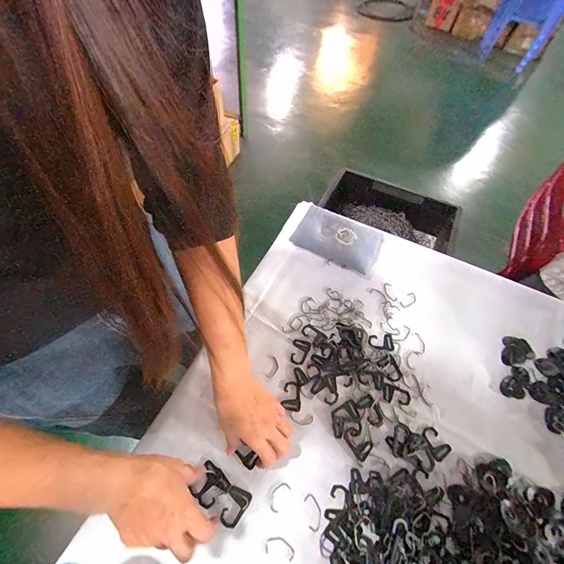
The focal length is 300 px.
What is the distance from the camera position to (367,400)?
46.6 cm

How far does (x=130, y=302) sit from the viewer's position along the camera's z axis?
363 millimetres

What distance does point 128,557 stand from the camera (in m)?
0.357

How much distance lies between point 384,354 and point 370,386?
6.2 cm

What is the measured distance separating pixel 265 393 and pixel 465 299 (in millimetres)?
430

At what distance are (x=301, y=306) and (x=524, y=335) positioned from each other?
39.4 centimetres

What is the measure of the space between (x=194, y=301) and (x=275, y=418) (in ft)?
0.615

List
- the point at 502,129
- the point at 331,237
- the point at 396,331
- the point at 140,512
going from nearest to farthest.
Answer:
the point at 140,512 → the point at 396,331 → the point at 331,237 → the point at 502,129

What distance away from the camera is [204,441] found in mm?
424

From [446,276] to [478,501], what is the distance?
14.61 inches

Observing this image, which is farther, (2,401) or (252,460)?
(252,460)

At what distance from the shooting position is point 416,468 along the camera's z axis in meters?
0.420

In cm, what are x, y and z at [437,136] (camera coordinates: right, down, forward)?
(92.3, -85.9, 179.4)

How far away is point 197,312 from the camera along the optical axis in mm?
344

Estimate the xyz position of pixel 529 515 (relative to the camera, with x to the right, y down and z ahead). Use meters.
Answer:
(0.314, 0.296, 0.385)

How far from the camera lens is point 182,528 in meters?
0.302

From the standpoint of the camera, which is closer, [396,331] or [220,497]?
[220,497]

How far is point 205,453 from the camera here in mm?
416

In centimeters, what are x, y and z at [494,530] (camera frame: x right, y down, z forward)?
(26.1, 30.5, 37.2)

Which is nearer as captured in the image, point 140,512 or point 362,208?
point 140,512

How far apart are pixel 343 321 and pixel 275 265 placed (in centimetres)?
16.9

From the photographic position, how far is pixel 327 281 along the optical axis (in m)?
0.581

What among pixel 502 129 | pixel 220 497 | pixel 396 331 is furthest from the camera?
pixel 502 129
